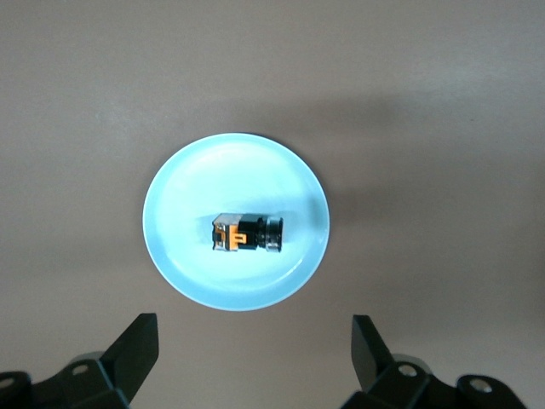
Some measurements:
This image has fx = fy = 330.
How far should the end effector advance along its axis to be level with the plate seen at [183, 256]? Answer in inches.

about 7.3 inches

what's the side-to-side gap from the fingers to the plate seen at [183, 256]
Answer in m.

0.087 metres left

